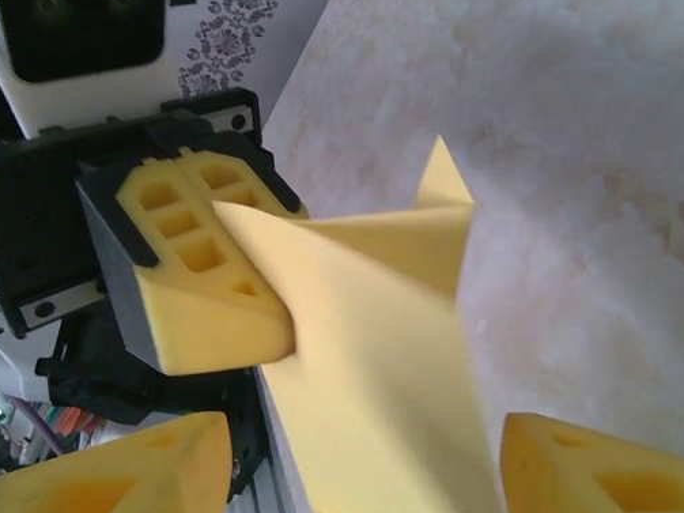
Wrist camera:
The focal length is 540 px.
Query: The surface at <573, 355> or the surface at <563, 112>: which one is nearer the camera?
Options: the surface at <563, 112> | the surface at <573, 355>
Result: the surface at <573, 355>
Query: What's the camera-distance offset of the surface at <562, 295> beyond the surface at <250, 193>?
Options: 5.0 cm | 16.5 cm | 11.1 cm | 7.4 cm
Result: 7.4 cm
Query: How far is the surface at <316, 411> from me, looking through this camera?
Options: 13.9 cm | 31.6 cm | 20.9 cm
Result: 13.9 cm
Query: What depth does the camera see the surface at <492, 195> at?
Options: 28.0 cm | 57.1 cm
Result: 28.0 cm
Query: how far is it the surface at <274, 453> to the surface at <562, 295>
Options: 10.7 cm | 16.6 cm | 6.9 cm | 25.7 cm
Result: 25.7 cm
